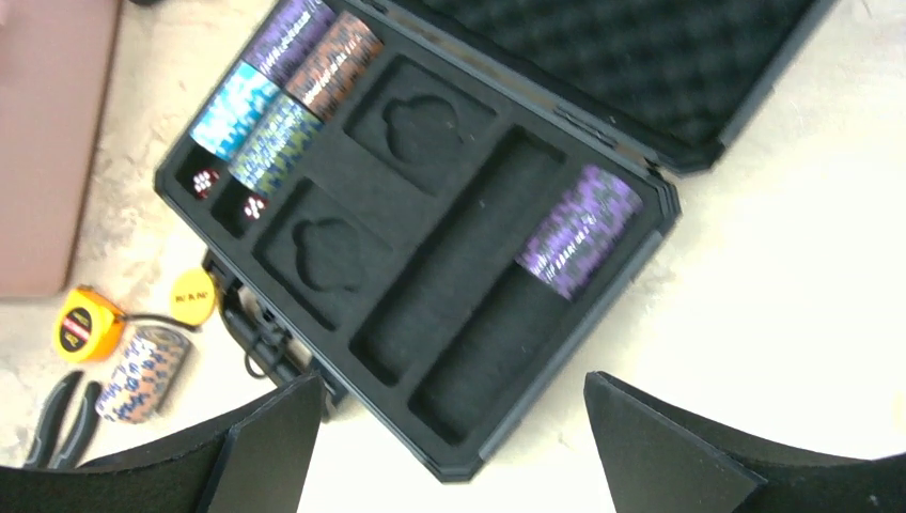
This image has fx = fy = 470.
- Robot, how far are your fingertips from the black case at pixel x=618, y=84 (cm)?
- 19.5 centimetres.
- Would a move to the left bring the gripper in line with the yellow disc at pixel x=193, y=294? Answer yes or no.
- Yes.
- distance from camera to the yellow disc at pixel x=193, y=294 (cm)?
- 39.5 centimetres.
